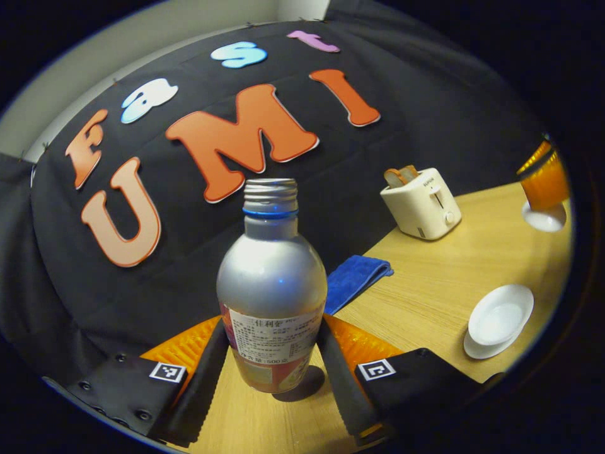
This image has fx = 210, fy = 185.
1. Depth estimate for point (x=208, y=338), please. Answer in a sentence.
The camera is 0.093 m from point (x=208, y=338).
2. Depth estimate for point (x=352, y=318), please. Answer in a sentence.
It's 0.315 m away.
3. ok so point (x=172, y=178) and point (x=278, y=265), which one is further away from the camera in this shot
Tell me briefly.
point (x=172, y=178)
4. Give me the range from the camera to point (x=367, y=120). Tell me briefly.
Estimated at 0.533 m.
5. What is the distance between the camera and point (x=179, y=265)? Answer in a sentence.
The camera is 0.437 m from point (x=179, y=265).
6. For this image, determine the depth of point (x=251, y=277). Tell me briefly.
0.085 m or so.
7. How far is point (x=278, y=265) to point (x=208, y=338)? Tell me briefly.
Straight line: 0.071 m.
